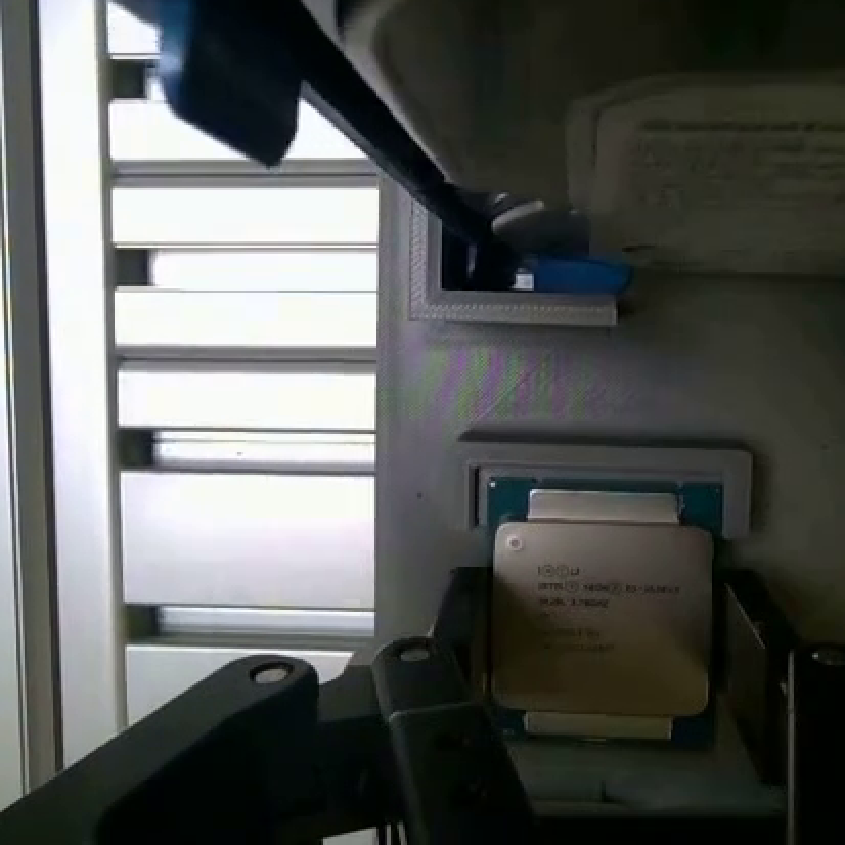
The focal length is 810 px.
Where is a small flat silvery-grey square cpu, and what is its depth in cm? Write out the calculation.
Position in the image: (602, 618)
Opposite edges: (599, 713), (605, 525)
Apparent size = √((605 - 599)² + (713 - 525)²) = 188 px
Physical size ≈ 3.4 cm
Distance from the camera = focal length · physical size / apparent size = 810 · 3.4 / 188 = 14.6 cm
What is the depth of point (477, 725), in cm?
8.7
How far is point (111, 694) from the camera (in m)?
0.18
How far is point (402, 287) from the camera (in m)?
0.16
